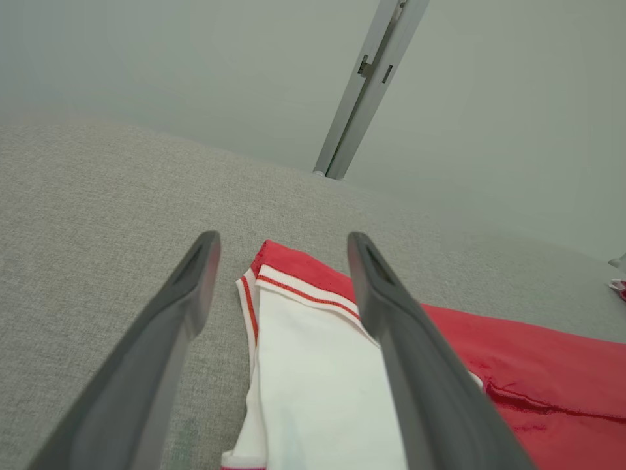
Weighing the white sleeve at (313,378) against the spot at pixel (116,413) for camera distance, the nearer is the spot at pixel (116,413).
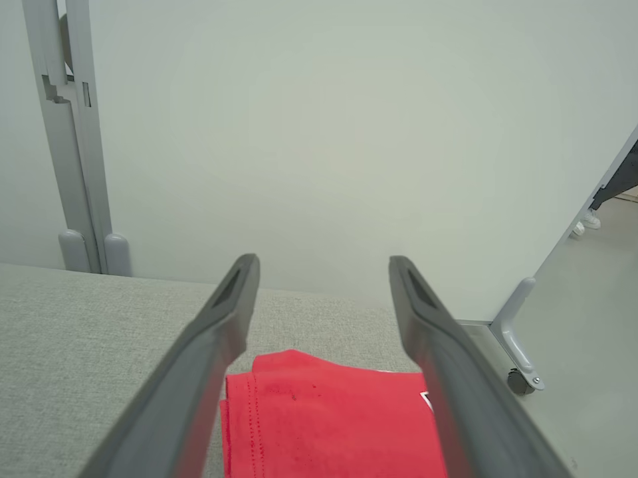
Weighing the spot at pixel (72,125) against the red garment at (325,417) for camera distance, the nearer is the red garment at (325,417).
